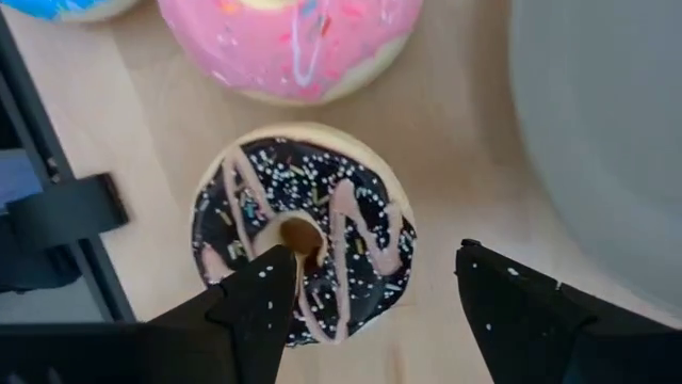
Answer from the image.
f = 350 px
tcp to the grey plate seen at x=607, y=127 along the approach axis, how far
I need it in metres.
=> 0.016 m
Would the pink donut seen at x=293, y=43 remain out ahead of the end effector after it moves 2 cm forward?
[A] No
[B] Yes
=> [A] No
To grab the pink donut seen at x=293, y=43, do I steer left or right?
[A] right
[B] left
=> [B] left
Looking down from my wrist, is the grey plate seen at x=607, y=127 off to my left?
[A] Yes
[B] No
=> [B] No
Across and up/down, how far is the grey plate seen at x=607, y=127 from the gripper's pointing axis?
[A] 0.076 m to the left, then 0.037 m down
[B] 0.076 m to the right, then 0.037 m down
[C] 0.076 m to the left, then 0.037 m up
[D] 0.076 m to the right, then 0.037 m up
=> [D] 0.076 m to the right, then 0.037 m up
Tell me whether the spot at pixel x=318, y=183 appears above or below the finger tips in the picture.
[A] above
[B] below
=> [A] above
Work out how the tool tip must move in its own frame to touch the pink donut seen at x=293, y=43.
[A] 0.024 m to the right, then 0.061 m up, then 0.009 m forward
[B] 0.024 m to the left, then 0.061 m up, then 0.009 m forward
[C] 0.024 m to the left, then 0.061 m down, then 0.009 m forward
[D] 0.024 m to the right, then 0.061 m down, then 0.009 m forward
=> [B] 0.024 m to the left, then 0.061 m up, then 0.009 m forward
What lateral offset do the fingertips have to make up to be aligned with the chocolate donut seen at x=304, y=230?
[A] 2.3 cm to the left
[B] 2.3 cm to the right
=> [A] 2.3 cm to the left
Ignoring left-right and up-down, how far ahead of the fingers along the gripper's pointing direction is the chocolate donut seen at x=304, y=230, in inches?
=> 0.4 in
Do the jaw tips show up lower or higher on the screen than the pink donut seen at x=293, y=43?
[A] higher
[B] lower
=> [B] lower
